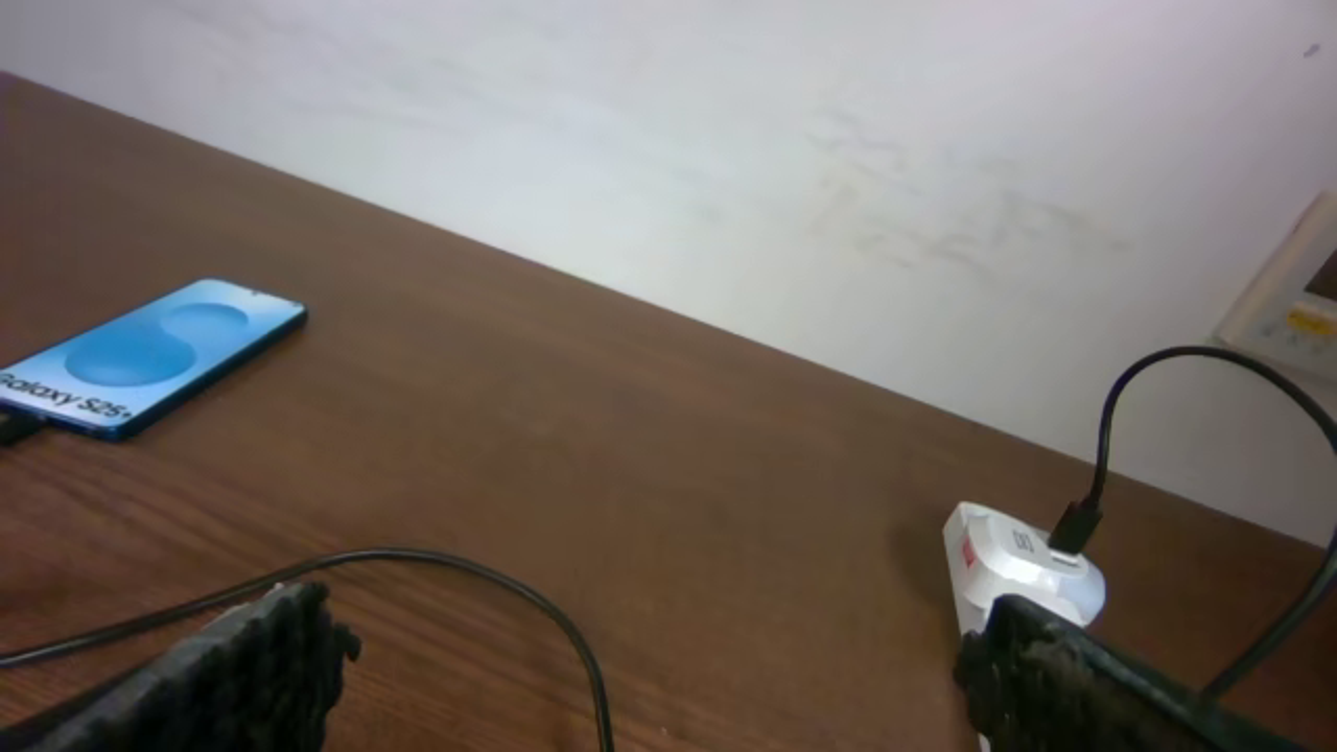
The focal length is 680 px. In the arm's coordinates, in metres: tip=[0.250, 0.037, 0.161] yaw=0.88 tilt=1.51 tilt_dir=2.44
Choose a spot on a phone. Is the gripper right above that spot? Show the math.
Phone: at (118, 374)
Going straight down, the gripper lands: below the picture
Gap right in the picture ≈ -0.250 m
Gap up in the picture ≈ 0.235 m
Picture right, in the arm's axes = (cos(yaw), sin(yaw)) = (cos(0.88), sin(0.88)) = (0.637, 0.771)
Picture up, in the arm's axes = (-sin(yaw), cos(yaw)) = (-0.771, 0.637)
Move = gap right × picture right + gap up × picture up = -0.250 × (0.637, 0.771) + 0.235 × (-0.771, 0.637) = (-0.340, -0.043) m
New position = tip + move = (0.250, 0.037) + (-0.340, -0.043) = (-0.090, -0.006) m
Distance to move = √((-0.340)² + (-0.043)²) = 0.343 m
Lined up (within 0.02 m)? 0.343 ≥ 0.02, so no
